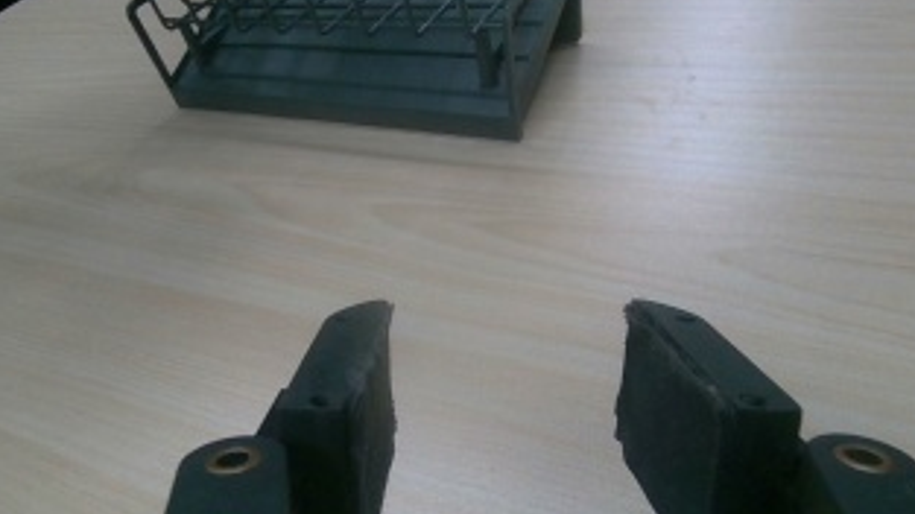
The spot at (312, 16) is 0.034 metres above the table.
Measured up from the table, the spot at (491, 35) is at 0.031 metres.
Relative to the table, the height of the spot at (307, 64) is 0.020 metres.
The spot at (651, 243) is 0.000 metres above the table.
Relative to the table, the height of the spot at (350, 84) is 0.016 metres.
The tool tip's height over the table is 0.087 metres.
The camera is 0.177 metres above the table.
